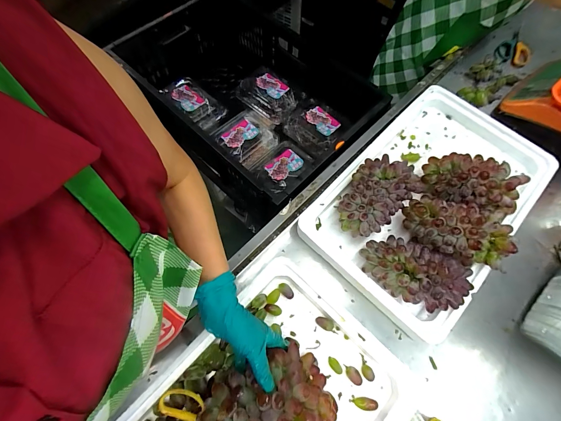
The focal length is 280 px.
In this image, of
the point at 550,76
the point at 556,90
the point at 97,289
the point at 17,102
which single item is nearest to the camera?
the point at 17,102

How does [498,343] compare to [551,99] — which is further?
[551,99]

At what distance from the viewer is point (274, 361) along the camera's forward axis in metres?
0.36

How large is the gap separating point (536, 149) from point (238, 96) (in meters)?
0.77

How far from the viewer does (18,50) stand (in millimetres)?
127

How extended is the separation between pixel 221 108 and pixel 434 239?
0.67m

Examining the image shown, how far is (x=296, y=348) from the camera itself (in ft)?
1.30

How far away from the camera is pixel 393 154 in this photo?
0.62m

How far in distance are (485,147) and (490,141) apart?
15mm

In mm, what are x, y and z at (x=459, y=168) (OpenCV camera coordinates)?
(329, -77, 514)

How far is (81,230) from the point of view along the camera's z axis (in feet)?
0.54

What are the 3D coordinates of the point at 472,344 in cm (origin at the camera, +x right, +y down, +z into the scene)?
(34.3, 23.9, 50.1)

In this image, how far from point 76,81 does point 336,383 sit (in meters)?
0.49

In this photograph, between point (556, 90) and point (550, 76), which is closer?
point (556, 90)

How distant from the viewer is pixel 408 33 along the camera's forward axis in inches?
29.44

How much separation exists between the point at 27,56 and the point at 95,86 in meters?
0.03

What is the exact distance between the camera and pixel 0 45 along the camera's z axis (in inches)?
4.91

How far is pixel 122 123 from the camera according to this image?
15.3 cm

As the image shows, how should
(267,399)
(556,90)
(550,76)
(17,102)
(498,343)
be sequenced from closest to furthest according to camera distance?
(17,102) → (267,399) → (498,343) → (556,90) → (550,76)

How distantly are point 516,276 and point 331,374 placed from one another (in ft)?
1.33

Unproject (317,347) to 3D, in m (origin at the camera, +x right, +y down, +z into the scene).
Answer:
(0.060, 0.226, 0.463)

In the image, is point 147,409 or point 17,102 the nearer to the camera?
point 17,102

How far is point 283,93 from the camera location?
0.85 meters
